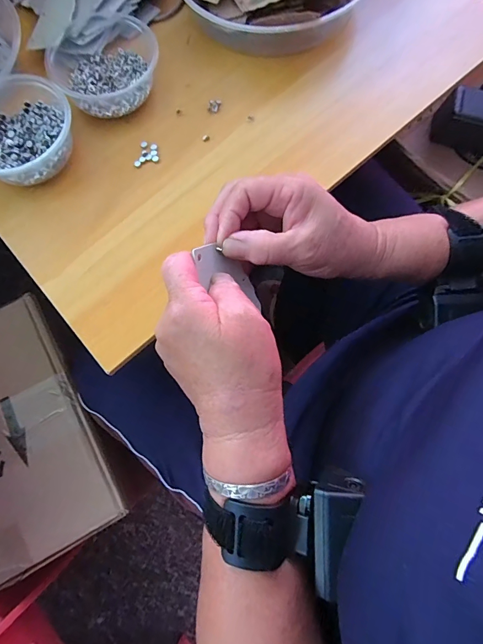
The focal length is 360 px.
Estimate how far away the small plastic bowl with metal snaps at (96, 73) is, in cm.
37.8
